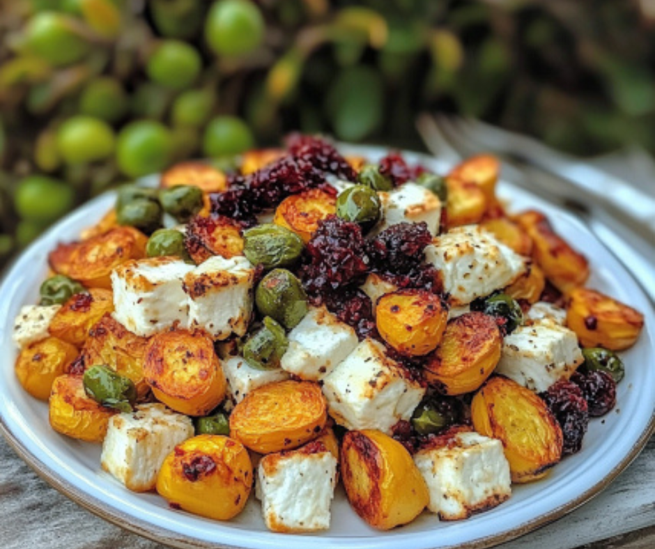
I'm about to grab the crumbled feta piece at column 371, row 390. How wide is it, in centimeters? roughly 3.0 centimeters
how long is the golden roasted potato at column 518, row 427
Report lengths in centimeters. roughly 3.8 centimeters
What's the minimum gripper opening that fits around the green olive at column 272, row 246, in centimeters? roughly 1.6 centimeters
